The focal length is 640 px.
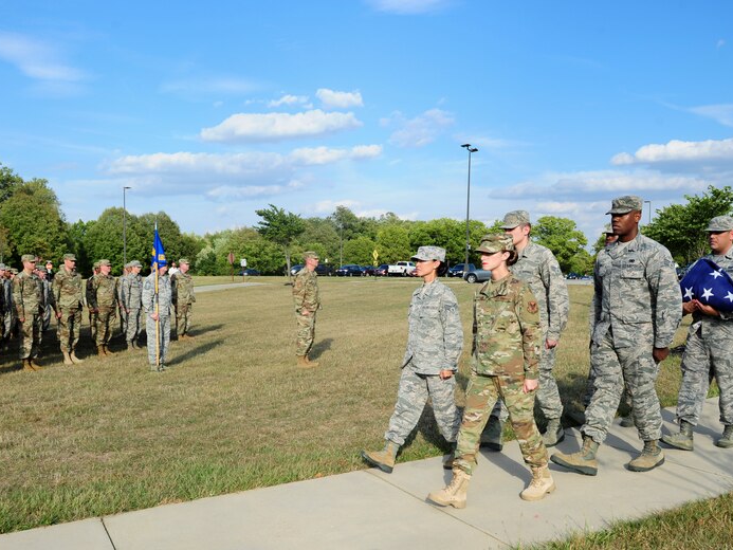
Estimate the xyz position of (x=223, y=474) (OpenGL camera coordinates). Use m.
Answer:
(-1.19, -1.66, -5.30)

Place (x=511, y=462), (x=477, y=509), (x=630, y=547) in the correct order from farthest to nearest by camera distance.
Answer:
1. (x=511, y=462)
2. (x=477, y=509)
3. (x=630, y=547)

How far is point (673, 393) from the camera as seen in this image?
28.5ft

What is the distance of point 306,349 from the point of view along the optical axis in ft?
39.2

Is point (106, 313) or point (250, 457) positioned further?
point (106, 313)

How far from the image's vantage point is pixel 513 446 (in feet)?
19.9

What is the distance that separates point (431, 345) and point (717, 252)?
11.0ft

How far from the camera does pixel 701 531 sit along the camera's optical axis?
399 cm

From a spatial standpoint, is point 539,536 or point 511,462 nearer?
point 539,536

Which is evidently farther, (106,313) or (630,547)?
(106,313)

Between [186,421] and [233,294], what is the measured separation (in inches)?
1236

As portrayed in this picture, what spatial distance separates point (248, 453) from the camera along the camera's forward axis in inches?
247

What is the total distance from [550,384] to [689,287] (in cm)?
163

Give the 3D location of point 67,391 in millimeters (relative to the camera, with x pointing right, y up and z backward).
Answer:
(-4565, -1784, -9730)

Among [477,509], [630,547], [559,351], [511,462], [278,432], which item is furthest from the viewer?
[559,351]

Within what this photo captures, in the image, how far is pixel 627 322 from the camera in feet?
17.3

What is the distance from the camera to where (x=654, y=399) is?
5.26 metres

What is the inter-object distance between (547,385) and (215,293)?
35396 millimetres

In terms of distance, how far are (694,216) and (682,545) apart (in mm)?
42914

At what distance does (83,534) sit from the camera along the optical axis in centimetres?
400

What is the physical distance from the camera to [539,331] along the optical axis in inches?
181

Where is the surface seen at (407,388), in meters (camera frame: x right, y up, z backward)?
(0.35, -0.98, -5.46)

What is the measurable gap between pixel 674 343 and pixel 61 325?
12930mm
